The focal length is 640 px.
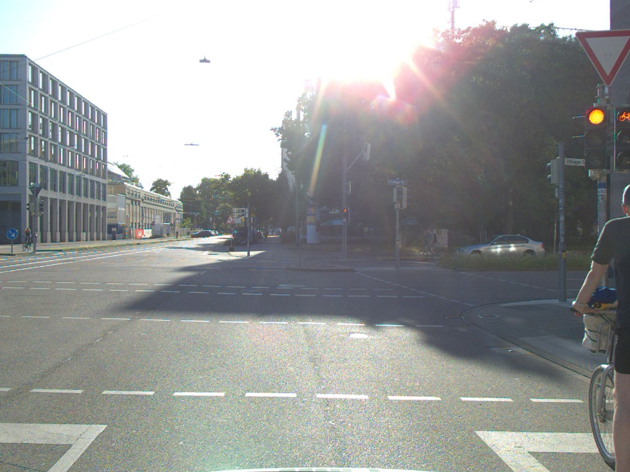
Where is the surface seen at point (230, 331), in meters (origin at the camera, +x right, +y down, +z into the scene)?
(-1.34, 1.44, 10.06)

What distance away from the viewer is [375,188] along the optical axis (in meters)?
44.2

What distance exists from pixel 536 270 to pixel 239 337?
17429 millimetres

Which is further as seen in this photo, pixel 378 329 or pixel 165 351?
pixel 378 329

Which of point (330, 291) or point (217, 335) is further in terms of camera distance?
point (330, 291)

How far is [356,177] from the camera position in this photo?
4449 centimetres

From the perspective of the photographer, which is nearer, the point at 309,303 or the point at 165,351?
the point at 165,351

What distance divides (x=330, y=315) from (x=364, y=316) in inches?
26.4

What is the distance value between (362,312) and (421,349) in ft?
13.3

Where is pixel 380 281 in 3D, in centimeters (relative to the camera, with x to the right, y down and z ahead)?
(207, 138, 2019)

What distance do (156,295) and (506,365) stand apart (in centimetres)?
946

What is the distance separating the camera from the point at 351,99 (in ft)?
152

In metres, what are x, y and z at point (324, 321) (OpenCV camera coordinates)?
(0.18, 1.48, 11.45)

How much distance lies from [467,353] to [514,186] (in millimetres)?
36579

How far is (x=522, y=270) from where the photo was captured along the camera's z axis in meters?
24.3

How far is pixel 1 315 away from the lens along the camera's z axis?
11.3 m

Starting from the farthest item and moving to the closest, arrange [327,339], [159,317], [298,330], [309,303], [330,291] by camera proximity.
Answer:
[330,291]
[309,303]
[159,317]
[298,330]
[327,339]

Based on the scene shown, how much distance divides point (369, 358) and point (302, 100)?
44766mm

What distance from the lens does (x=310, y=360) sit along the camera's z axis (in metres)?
8.04

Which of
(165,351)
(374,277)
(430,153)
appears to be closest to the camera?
(165,351)

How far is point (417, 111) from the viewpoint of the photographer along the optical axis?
42714mm

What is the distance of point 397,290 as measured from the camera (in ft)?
58.5

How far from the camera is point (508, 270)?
24.4 metres
